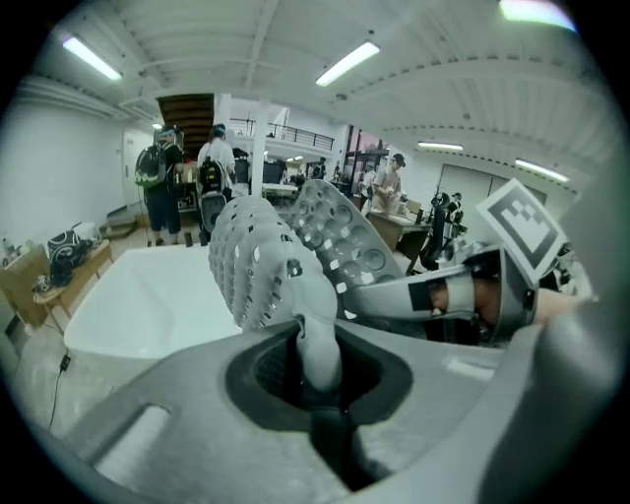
camera to point (x=407, y=214) distance pls
No need to be exact. Reply in plain English.
Answer:
The distance between the camera and point (x=407, y=214) comes out to 1.8 meters.
What's the camera's distance to point (x=435, y=223)? No need to be exact. Reply in plain English.
Answer:
The distance from the camera to point (x=435, y=223) is 1.4 meters.
What's the camera's distance to point (x=433, y=134)? No need to be exact. Reply in plain English.
Answer:
The range from the camera to point (x=433, y=134) is 2.5 meters.
